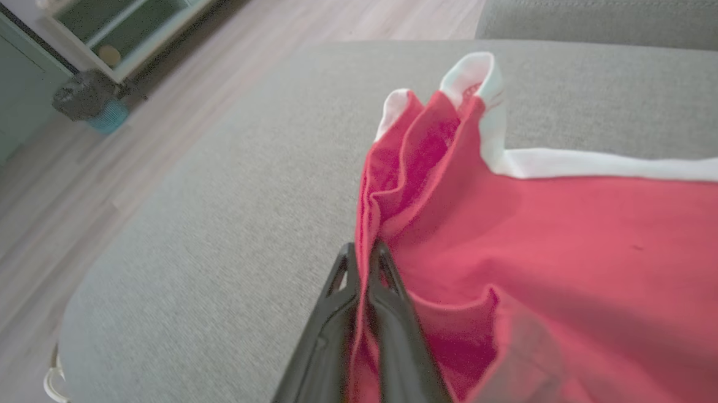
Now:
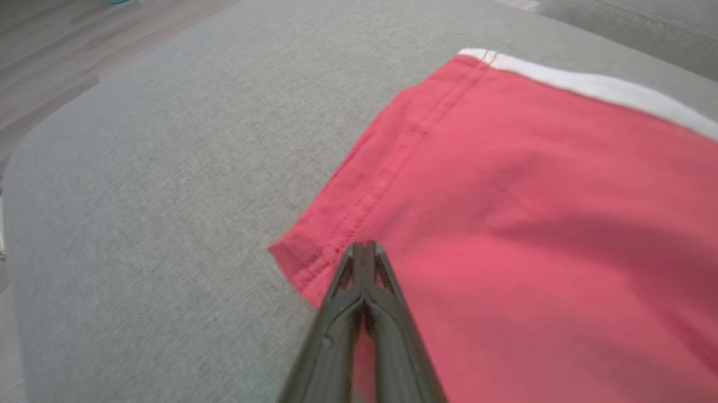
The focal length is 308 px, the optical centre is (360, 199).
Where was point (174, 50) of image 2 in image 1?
[168, 194]
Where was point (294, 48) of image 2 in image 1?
[268, 162]
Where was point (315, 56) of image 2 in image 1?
[289, 165]
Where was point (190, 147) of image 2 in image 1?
[205, 297]
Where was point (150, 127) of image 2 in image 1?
[167, 284]
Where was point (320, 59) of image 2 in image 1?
[294, 167]
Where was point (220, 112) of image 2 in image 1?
[222, 251]
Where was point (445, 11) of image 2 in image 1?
[391, 75]
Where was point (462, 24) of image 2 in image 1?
[410, 85]
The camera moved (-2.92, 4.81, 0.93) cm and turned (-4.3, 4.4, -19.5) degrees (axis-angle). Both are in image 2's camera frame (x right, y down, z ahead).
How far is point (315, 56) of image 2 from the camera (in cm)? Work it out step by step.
Same point in image 1: (289, 165)
Lens distortion: small
Corrected for the turn = (289, 165) rotated by (4.3, -4.4, 19.5) degrees = (283, 114)
Shift in y = 114 - 56 = 58 px
Pixels from centre = 114 - 199 = -85 px
Depth = (focal length × move down - pixels from centre × move ahead) / shift = (308 × 4.81 - (-85) × 0.93) / 58 = (1481.48 - (-79.05)) / 58 = 1560.53 / 58 = 26.9 cm
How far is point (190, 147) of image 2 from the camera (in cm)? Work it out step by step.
Same point in image 1: (205, 297)
Lens distortion: small
Corrected for the turn = (205, 297) rotated by (4.3, -4.4, 19.5) degrees = (156, 214)
Shift in y = 214 - 147 = 67 px
Pixels from centre = 214 - 199 = 15 px
Depth = (focal length × move down - pixels from centre × move ahead) / shift = (308 × 4.81 - 15 × 0.93) / 67 = (1481.48 - 13.95) / 67 = 1467.53 / 67 = 21.9 cm
